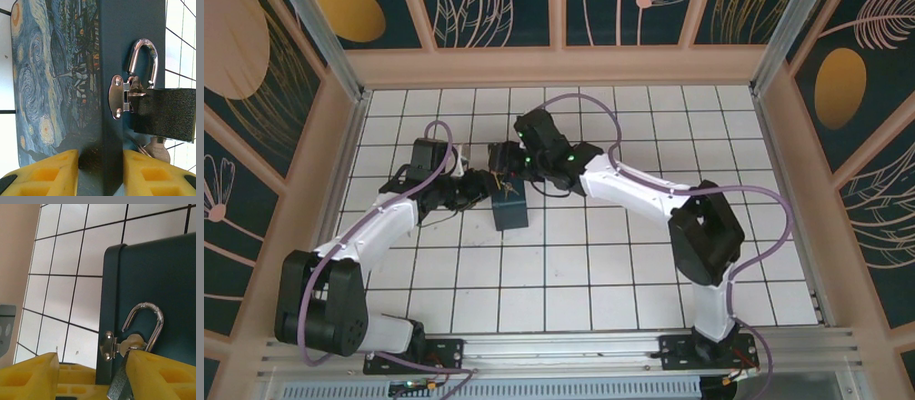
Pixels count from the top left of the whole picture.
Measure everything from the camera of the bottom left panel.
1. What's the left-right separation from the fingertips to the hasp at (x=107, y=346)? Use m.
right 0.011 m
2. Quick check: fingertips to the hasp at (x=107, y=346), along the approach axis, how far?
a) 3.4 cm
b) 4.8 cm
a) 3.4 cm
